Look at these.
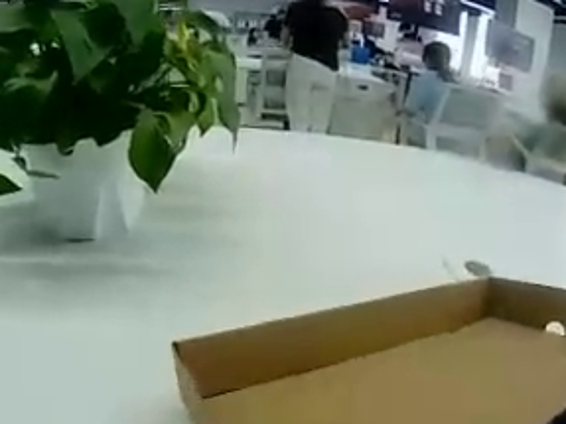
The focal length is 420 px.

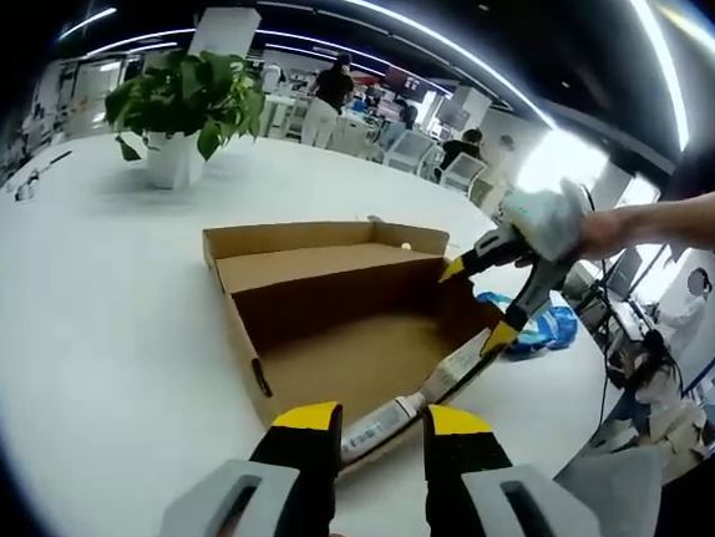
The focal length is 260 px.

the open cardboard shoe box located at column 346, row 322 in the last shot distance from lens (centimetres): 32
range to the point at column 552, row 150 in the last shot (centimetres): 355
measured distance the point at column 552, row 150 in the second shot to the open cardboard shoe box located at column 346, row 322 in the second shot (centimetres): 538
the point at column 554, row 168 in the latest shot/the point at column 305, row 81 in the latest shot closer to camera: point at column 554, row 168 in the latest shot
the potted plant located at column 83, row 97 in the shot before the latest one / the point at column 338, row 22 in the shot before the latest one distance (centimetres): 242
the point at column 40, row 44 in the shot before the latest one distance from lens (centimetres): 32
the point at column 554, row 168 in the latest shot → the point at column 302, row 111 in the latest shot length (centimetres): 433
